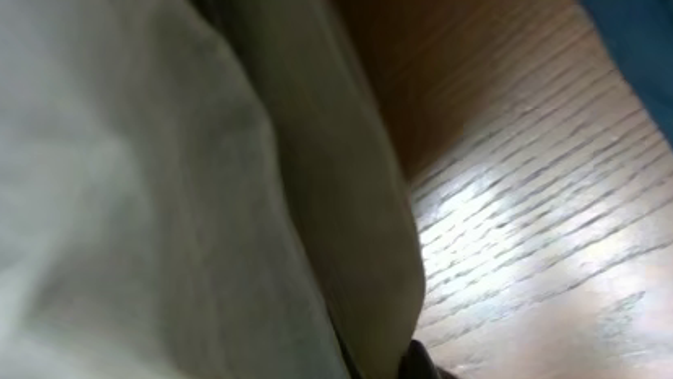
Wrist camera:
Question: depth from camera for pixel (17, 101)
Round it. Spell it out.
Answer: Eight inches.

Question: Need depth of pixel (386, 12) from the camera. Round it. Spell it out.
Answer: Six inches.

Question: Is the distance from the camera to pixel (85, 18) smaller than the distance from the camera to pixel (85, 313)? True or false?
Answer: True.

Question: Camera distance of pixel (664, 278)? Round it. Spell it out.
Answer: Seven inches.

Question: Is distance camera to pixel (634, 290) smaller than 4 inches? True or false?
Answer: False.

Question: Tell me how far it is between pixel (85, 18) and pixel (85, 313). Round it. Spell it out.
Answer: Five inches.

